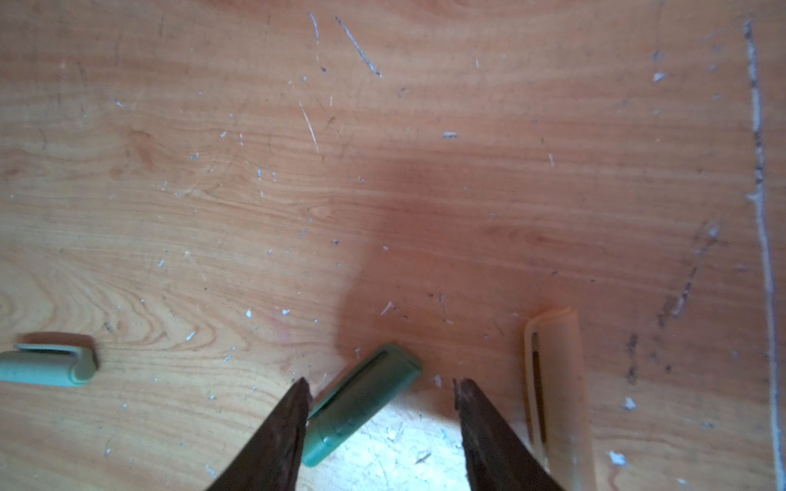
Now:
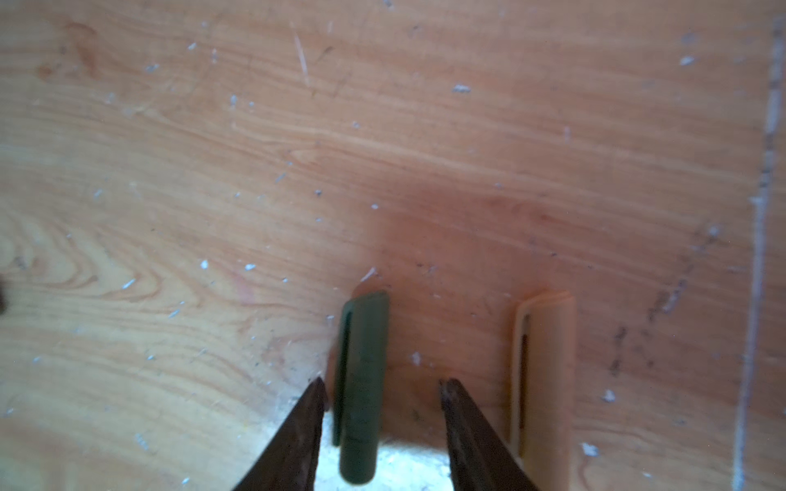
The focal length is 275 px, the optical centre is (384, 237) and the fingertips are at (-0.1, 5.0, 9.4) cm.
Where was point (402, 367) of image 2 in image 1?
[426, 390]
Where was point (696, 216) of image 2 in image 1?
[692, 220]
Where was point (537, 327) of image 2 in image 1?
[544, 343]
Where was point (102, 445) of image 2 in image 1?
[180, 476]
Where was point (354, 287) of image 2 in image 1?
[376, 321]
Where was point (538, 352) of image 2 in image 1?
[548, 367]
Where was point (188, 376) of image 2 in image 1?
[244, 411]
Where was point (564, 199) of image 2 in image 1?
[557, 220]
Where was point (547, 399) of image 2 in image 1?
[564, 411]
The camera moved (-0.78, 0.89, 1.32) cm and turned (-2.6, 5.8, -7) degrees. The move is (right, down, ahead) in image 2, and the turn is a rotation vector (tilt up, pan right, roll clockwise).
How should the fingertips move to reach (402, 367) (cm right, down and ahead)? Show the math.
In image 1: (426, 390)
Lens distortion: small
Without the rotation = (426, 390) rotated by (2.6, -5.8, 7) degrees = (380, 375)
Shift in x = 380 - 402 = -22 px
Pixels from centre = 380 - 384 = -4 px
Depth = (focal length * move right - pixels from centre * move ahead) / shift = (275 * (-0.78) - (-4) * 1.32) / (-22) = (-214.5 - (-5.28)) / (-22) = -209.22 / (-22) = 9.5 cm
Right of the camera ≈ 0.6 cm
Down from the camera ≈ 4.2 cm
From the fingertips = (right, down, depth) - fingertips = (0.6, 4.2, 9.5) - (-0.1, 5.0, 9.4) = (0.7, -0.8, 0.1) cm
Is that point where the fingertips would close? yes
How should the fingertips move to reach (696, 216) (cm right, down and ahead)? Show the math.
In image 1: (692, 220)
Lens distortion: small
Without the rotation = (692, 220) rotated by (2.6, -5.8, 7) degrees = (636, 242)
Shift in x = 636 - 696 = -60 px
Pixels from centre = 636 - 384 = 252 px
Depth = (focal length * move right - pixels from centre * move ahead) / shift = (275 * (-0.78) - 252 * 1.32) / (-60) = (-214.5 - 332.64) / (-60) = -547.14 / (-60) = 9.1 cm
Right of the camera = (x - centre x) * depth / focal length = (696 - 384) * 9.1 / 275 = 10.3 cm
Down from the camera = (y - centre y) * depth / focal length = (216 - 237) * 9.1 / 275 = -0.7 cm
From the fingertips = (right, down, depth) - fingertips = (10.3, -0.7, 9.1) - (-0.1, 5.0, 9.4) = (10.4, -5.7, -0.3) cm
Is that point where the fingertips would close? no
